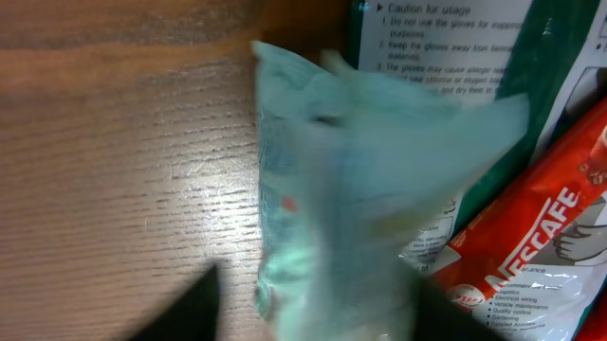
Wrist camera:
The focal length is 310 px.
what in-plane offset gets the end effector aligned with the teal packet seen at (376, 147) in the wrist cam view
1.0 inches to the right, 1.3 inches up
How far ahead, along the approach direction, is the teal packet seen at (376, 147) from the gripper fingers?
1.1 inches
